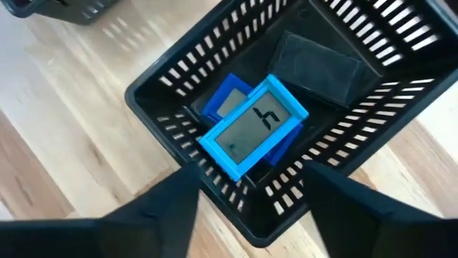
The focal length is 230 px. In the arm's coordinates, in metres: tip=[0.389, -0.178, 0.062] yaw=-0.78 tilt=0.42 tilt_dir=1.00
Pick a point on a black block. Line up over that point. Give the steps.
Black block: pixel (318, 65)
Going straight down, the gripper lands at: (256, 163)
Error right in the image ≈ 0.043 m
Error up in the image ≈ 0.065 m
Image right, in the arm's axes = (cos(yaw), sin(yaw)) = (cos(-0.78), sin(-0.78)) = (0.711, -0.703)
Image up, in the arm's axes = (-sin(yaw), cos(yaw)) = (0.703, 0.711)
Move = error right × image right + error up × image up = 0.043 × (0.711, -0.703) + 0.065 × (0.703, 0.711) = (0.076, 0.016) m
New position = tip + move = (0.389, -0.178) + (0.076, 0.016) = (0.465, -0.162) m
Distance to move = √(0.076² + 0.016²) = 0.078 m
Lined up already (within 0.02 m)? 0.078 ≥ 0.02, so no
